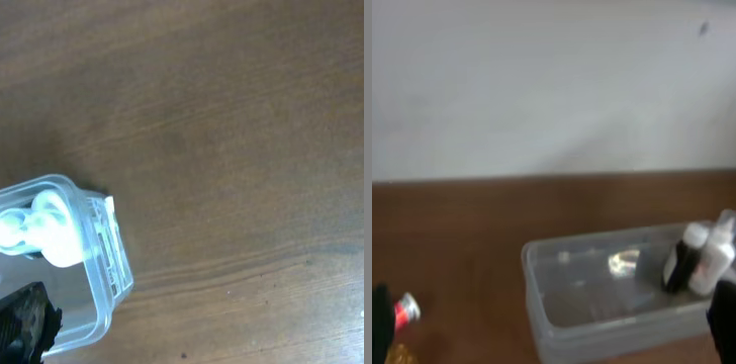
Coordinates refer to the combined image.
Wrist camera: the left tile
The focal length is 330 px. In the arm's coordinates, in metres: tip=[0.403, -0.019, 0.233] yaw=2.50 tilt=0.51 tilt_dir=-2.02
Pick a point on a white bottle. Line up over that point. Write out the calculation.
White bottle: at (38, 229)
Spot straight below the gripper: (232, 232)
Gap right in the picture: about -0.143 m
Gap up in the picture: about 0.009 m
Picture right, in the arm's axes = (cos(yaw), sin(yaw)) = (cos(2.50), sin(2.50)) = (-0.801, 0.598)
Picture up, in the arm's axes = (-sin(yaw), cos(yaw)) = (-0.598, -0.801)
Move = gap right * picture right + gap up * picture up = -0.143 * (-0.801, 0.598) + 0.009 * (-0.598, -0.801) = (0.109, -0.093) m
Target = tip + move = (0.403, -0.019) + (0.109, -0.093) = (0.512, -0.112) m
Length of the move = sqrt(0.109^2 + (-0.093)^2) = 0.143 m
Lined up already (within 0.02 m)? 0.143 >= 0.02, so no
